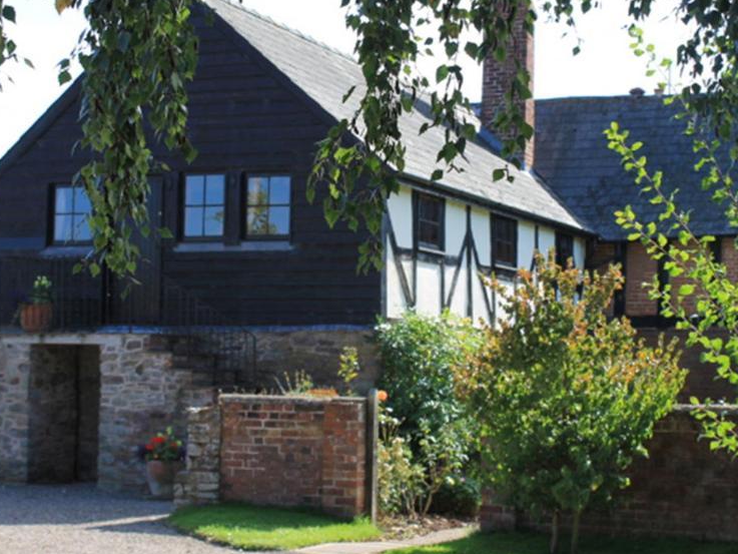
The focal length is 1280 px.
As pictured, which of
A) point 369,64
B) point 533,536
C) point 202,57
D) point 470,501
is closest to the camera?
point 369,64

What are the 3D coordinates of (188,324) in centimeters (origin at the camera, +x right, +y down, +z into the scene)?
(-260, 68, 1842)

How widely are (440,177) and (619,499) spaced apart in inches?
261

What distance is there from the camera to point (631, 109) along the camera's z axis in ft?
93.4

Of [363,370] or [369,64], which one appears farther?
[363,370]

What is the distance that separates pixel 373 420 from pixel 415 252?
219 inches

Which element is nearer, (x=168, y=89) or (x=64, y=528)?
(x=168, y=89)

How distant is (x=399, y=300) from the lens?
18.1m

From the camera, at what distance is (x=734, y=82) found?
679 centimetres

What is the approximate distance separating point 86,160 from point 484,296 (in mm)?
6802

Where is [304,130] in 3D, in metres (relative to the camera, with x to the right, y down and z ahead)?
(-0.91, -2.08, 18.16)

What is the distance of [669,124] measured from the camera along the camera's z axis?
2739 centimetres

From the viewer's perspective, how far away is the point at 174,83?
622cm

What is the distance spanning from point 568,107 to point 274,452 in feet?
57.4

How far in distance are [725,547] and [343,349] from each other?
690 cm

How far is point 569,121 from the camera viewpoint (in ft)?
94.2

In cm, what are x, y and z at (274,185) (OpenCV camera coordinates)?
(-136, -132, 1842)

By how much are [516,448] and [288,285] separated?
23.8 ft

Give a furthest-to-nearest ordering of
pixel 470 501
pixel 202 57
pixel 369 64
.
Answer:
pixel 202 57 → pixel 470 501 → pixel 369 64

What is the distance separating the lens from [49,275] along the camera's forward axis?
1861 cm

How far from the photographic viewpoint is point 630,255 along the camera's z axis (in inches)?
986

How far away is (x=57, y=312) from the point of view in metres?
18.4

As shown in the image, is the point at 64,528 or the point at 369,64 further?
the point at 64,528
